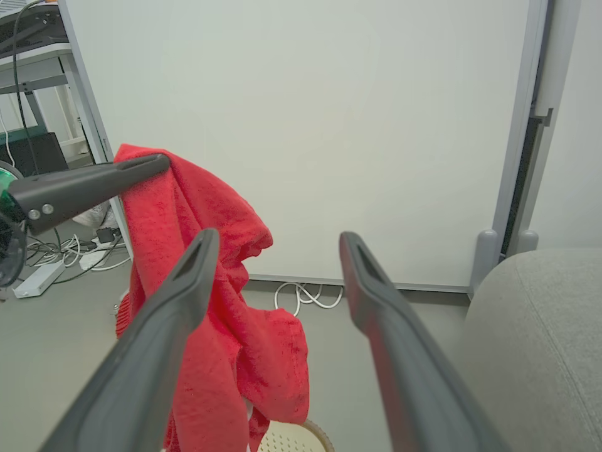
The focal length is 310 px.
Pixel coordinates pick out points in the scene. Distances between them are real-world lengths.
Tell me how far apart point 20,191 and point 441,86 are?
66.3 cm

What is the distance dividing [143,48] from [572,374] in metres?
0.892

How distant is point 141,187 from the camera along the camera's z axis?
15.8 centimetres

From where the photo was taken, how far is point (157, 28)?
2.083 ft

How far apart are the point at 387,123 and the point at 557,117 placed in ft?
1.008

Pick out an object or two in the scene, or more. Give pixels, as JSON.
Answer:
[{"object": "shorts", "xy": [176, 200]}]

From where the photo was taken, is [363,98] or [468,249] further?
[468,249]

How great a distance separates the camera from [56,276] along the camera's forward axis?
1.107 m

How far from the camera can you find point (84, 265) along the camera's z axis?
1151mm

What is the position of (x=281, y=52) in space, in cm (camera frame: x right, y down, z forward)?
(-4.1, -35.3, 61.5)

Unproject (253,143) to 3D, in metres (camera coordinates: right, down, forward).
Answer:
(-0.113, -0.195, 0.716)

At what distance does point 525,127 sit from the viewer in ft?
1.966

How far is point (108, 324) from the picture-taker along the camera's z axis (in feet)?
2.813

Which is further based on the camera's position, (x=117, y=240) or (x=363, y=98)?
(x=117, y=240)

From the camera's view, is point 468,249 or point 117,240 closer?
point 468,249

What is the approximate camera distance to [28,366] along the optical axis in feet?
2.407

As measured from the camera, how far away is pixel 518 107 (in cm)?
58.6

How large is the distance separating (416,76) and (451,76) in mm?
64
